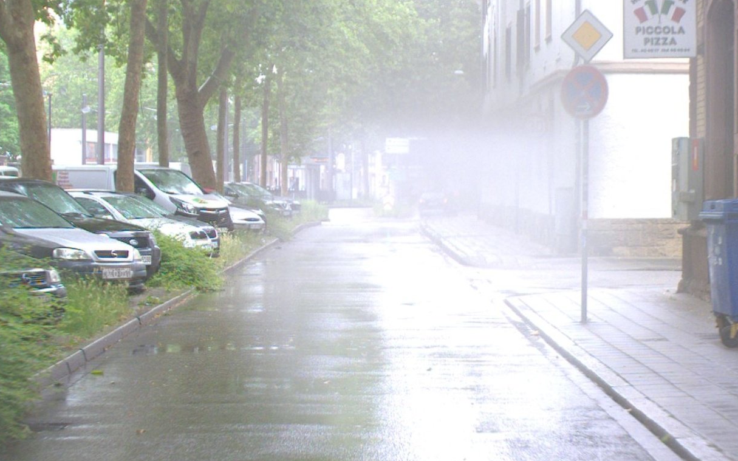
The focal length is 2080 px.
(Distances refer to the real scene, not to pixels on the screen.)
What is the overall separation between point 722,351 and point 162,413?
6.32 meters

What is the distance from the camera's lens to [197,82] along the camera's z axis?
202 feet

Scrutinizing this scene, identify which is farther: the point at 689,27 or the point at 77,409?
the point at 689,27

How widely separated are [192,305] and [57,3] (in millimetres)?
8777

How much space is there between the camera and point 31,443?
12641mm

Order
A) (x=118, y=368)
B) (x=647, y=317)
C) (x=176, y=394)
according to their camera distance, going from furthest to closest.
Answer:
(x=647, y=317)
(x=118, y=368)
(x=176, y=394)

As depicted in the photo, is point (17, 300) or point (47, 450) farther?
point (17, 300)

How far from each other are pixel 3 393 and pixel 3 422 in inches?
7.0

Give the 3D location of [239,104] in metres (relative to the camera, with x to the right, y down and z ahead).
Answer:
(-4.37, -4.23, 70.07)

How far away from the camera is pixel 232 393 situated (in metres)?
15.4

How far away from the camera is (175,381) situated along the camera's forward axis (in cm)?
1650

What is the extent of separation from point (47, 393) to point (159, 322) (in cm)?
959

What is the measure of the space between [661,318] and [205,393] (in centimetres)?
868

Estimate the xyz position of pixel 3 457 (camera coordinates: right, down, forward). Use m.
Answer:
(-2.06, 1.27, 11.76)

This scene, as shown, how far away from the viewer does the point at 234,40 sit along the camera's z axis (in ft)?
206

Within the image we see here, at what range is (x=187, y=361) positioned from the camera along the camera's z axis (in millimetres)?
18227

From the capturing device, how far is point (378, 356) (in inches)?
882

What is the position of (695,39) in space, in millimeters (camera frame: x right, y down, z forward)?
(4040, -2343, 25692)

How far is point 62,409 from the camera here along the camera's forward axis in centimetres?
1439

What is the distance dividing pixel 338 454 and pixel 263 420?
1.67 m

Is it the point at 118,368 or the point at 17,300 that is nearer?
the point at 17,300

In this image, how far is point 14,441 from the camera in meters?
12.2

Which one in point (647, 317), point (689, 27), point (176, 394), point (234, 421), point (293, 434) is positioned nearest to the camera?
point (293, 434)
